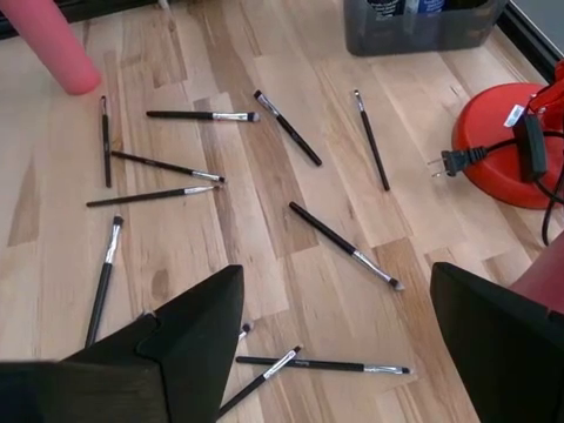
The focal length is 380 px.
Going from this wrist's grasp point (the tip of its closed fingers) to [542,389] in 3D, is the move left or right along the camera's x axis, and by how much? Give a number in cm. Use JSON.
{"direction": "right", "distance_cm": 2.6}

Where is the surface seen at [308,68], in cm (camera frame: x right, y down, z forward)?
(3.4, -17.9, 47.7)

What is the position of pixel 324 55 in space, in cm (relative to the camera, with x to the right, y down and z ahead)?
(5.5, -19.9, 48.5)

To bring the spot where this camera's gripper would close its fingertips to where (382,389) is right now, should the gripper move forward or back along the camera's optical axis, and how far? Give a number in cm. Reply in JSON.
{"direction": "forward", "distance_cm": 18.8}

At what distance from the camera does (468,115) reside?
382 millimetres

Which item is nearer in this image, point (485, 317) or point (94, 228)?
point (485, 317)

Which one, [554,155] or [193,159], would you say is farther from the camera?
[193,159]

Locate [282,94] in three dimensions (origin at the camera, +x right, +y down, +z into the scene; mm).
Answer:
(1, -141, 461)

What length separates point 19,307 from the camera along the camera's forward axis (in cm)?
36.9

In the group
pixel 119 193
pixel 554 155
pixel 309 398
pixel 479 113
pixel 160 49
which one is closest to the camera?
pixel 309 398

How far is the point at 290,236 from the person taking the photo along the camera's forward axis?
0.37 meters

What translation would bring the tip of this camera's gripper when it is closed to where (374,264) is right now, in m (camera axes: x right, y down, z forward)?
(0.066, 0.030, 0.233)

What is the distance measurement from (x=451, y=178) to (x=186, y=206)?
27.4cm

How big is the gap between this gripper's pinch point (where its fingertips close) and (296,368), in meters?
0.23

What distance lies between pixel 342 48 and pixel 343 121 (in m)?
0.12

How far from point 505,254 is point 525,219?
0.147ft

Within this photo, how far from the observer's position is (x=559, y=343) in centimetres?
5.9

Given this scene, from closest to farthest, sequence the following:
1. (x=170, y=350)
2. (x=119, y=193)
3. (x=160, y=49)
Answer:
(x=170, y=350) < (x=119, y=193) < (x=160, y=49)

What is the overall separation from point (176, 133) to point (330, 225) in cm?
21.3

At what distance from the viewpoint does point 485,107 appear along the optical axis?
385 millimetres

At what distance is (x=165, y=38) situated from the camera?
53.6 centimetres

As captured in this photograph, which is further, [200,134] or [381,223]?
[200,134]

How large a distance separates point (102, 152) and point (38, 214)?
9.4 centimetres

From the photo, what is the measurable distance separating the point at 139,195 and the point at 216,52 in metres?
0.23

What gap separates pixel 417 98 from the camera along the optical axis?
1.427 ft

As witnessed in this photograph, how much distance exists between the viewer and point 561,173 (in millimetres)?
327

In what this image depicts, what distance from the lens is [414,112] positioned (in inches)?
16.77
